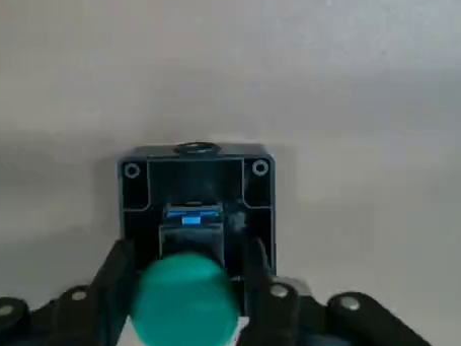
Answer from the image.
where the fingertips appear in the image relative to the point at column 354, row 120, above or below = below
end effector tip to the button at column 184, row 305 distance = 2.4 centimeters
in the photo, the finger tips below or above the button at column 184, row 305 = above
